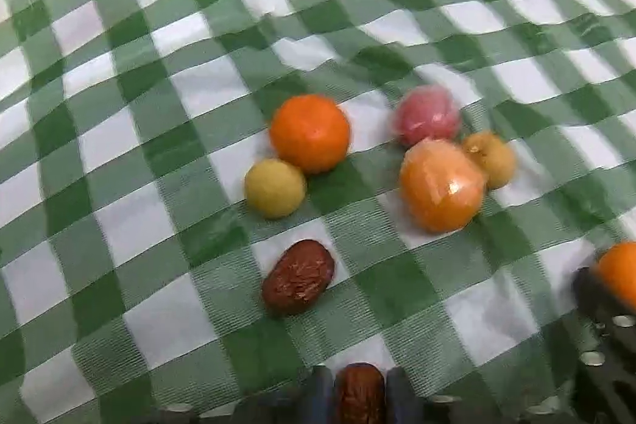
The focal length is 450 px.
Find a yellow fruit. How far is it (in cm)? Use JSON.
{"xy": [491, 158], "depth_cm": 19.2}
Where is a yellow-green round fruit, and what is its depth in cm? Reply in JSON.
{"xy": [275, 188], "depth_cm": 18.1}
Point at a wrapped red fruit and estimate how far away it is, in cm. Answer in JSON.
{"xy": [427, 115], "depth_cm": 20.0}
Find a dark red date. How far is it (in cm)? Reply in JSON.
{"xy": [360, 403], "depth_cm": 13.0}
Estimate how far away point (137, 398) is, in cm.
15.7
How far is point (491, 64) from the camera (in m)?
0.24
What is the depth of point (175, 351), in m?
0.17
